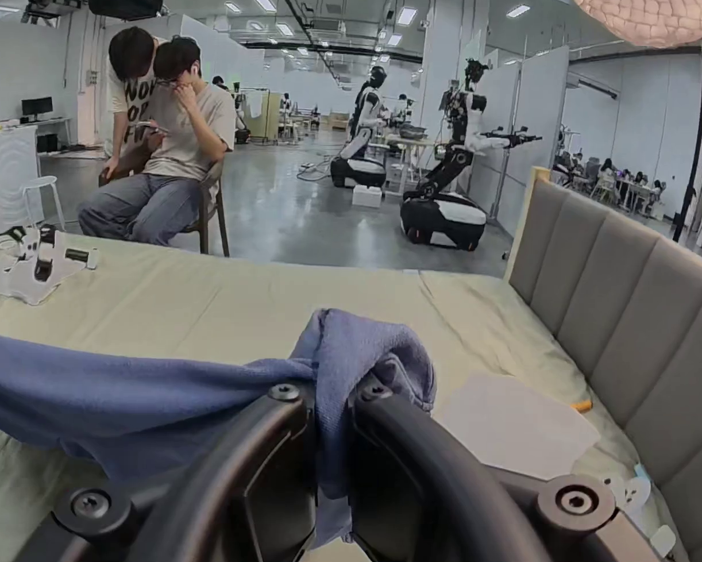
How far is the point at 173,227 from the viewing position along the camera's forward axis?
1184mm

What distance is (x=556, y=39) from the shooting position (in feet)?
16.550

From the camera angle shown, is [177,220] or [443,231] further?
[443,231]

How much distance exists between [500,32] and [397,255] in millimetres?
6427

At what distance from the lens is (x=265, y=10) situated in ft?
18.246

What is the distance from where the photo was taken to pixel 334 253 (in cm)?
228.8

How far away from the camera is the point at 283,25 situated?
594.8cm

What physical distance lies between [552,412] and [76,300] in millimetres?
1046

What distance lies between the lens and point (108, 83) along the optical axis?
1.077 m

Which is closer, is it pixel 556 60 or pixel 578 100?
pixel 556 60

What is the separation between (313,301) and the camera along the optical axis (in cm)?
82.7

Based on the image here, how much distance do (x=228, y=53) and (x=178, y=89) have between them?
6.550 meters

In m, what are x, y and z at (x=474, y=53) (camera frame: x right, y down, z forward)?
(1.459, -2.527, 2.929)

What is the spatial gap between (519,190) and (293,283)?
103.36 inches

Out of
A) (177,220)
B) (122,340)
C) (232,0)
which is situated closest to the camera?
(122,340)

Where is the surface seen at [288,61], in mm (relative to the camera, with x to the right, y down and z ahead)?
(-1423, -4916, 6153)

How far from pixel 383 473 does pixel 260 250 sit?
226.1 centimetres

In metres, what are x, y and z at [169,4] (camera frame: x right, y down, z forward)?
(-4.183, -6.102, 4.766)

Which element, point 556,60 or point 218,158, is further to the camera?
point 556,60

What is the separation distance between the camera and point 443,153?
2460 millimetres

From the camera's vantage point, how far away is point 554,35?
4.985m

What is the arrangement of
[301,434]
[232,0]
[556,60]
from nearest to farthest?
[301,434] < [556,60] < [232,0]

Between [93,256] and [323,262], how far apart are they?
147.4cm
